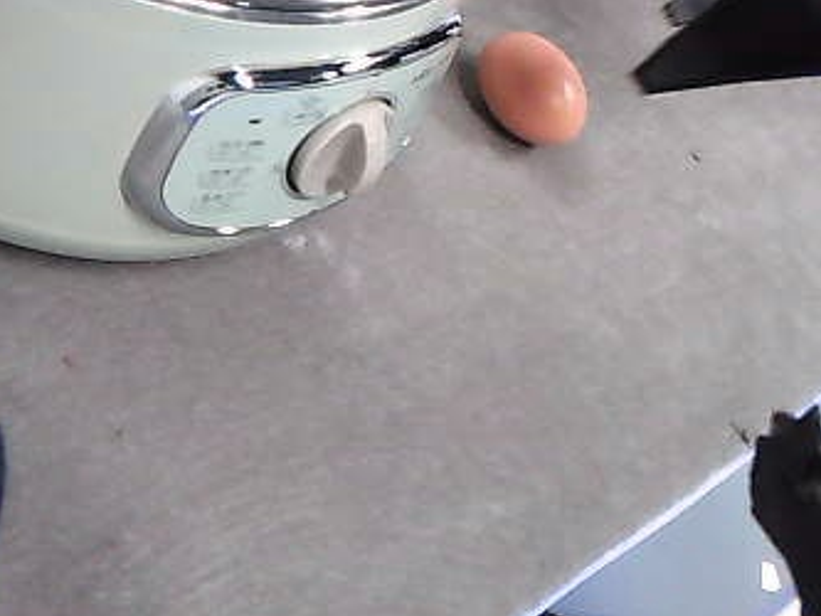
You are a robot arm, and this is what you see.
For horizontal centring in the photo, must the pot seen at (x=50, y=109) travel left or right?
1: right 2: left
1
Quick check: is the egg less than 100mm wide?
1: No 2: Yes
2
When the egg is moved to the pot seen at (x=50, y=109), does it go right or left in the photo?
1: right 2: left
2
